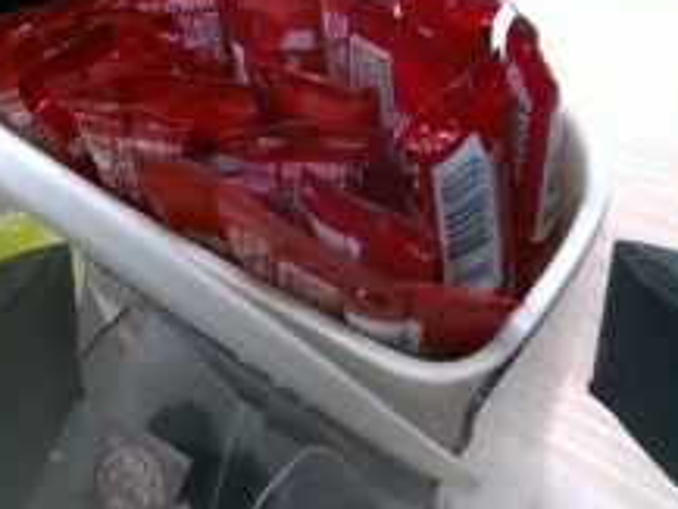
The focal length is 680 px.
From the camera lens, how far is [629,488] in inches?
8.74

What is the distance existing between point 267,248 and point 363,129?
0.028 metres

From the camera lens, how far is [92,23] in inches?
6.20

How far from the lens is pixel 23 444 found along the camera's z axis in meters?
0.075

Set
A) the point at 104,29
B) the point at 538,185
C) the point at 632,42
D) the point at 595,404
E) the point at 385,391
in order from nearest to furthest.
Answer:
1. the point at 385,391
2. the point at 538,185
3. the point at 104,29
4. the point at 595,404
5. the point at 632,42

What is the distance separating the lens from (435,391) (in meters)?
0.102

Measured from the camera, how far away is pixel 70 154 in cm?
15.7

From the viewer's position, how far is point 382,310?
10.4cm

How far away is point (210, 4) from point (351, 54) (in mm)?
42

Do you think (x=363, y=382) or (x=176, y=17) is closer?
(x=363, y=382)

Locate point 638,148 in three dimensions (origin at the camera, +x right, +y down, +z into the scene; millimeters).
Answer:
(138, -49, 325)

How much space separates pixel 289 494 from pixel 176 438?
0.025m

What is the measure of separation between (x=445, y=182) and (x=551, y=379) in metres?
0.055

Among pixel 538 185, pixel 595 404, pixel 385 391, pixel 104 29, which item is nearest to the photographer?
pixel 385 391

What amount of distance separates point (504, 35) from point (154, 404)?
0.100 metres

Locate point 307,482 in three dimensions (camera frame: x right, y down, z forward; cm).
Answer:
(-0.6, 4.2, 12.6)

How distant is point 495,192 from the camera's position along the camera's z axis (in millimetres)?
122

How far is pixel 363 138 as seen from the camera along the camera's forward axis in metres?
0.122

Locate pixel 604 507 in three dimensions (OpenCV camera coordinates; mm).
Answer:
(81, 78, 219)

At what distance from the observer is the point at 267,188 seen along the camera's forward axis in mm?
121

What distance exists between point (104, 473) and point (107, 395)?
0.65 inches

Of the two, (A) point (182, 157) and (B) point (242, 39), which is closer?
(A) point (182, 157)
